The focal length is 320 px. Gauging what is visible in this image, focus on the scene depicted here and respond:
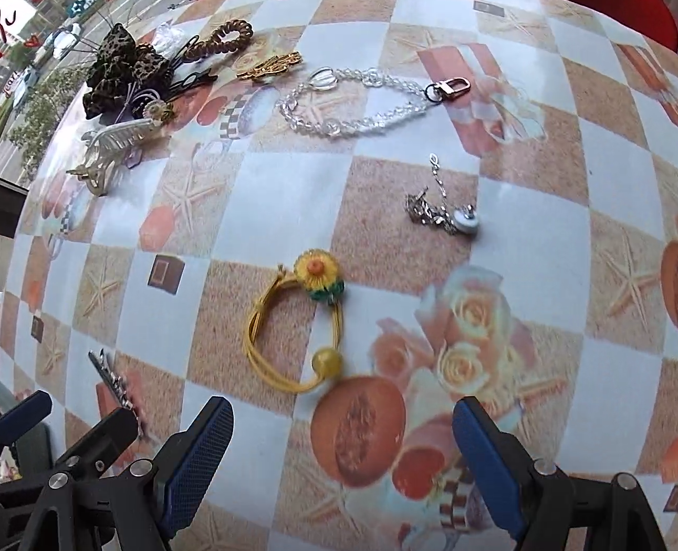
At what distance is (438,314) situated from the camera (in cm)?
13.6

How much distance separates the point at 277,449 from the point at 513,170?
18.2cm

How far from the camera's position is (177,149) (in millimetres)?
192

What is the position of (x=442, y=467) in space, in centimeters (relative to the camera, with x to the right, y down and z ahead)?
(4.7, 8.4, 11.9)

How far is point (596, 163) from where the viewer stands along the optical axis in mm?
134

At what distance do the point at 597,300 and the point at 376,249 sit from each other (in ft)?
0.374

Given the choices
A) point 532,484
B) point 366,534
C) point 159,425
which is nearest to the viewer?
point 532,484

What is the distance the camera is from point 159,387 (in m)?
0.156

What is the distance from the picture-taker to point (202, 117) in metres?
0.194

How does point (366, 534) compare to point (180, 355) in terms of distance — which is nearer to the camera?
point (366, 534)

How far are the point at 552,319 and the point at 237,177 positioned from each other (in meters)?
0.179

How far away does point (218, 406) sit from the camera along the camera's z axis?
0.320 feet

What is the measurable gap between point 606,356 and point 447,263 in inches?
3.73

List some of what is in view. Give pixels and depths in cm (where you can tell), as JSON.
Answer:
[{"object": "clear bead chain", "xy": [361, 101]}, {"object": "yellow sunflower hair tie", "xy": [297, 319]}, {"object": "white bead", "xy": [464, 220], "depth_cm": 13.4}]

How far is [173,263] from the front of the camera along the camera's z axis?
0.171 m

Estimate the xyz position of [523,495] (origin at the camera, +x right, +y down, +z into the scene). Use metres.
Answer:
(0.045, 0.051, 0.054)

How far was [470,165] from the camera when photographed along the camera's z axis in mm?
148
